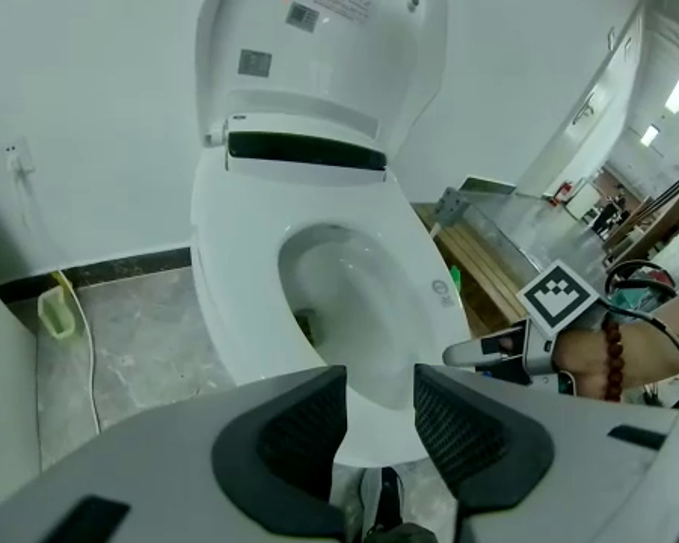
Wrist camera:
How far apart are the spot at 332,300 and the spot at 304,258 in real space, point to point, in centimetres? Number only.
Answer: 12.3
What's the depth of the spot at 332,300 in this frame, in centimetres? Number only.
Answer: 53.9
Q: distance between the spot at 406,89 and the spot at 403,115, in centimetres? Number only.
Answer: 5.6
